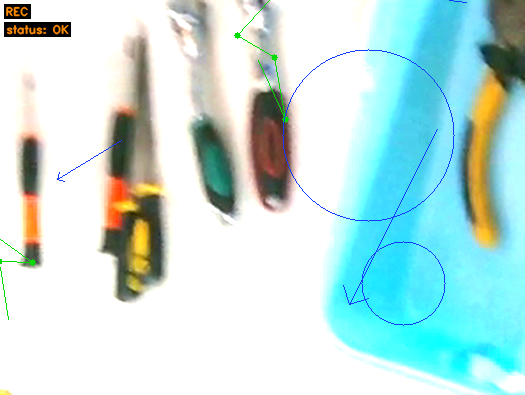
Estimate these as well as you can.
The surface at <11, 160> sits 53.7 cm from the camera.
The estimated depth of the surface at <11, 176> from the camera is 53.4 cm.
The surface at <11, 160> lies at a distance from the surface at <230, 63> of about 20.8 cm.
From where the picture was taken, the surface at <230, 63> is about 42.3 cm away.
